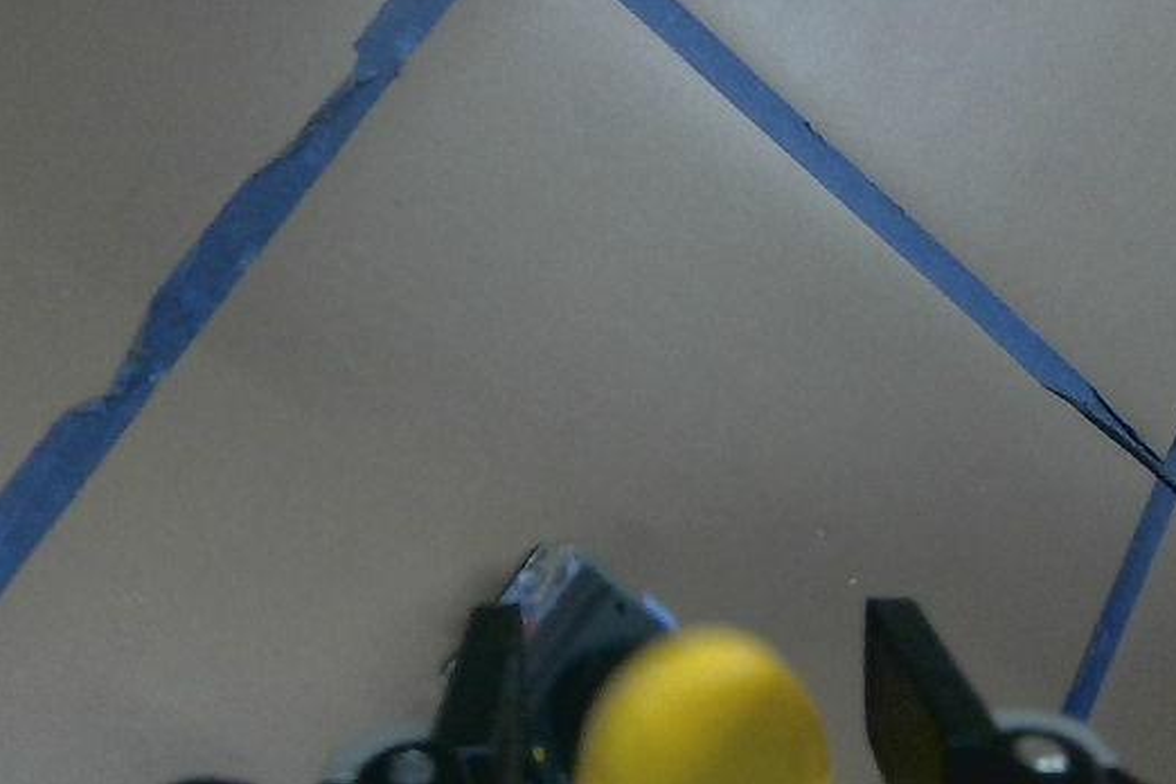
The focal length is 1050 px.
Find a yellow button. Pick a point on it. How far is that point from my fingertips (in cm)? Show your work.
Where the fingertips would meet: at (692, 658), depth: about 16.0 cm
Yellow button: at (704, 731), depth: about 15.0 cm
Ahead = object depth - fingertip depth = 15.0 - 16.0 = -1.0 cm
Right of the fingertips: about 0.1 cm
Down from the fingertips: about 0.7 cm
Total distance = sqrt(ahead^2 + right^2 + down^2) = sqrt((-1.0)^2 + 0.1^2 + 0.7^2) = 1.2 cm
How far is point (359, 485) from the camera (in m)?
0.201
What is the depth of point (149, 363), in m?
0.186
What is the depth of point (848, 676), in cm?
24.7
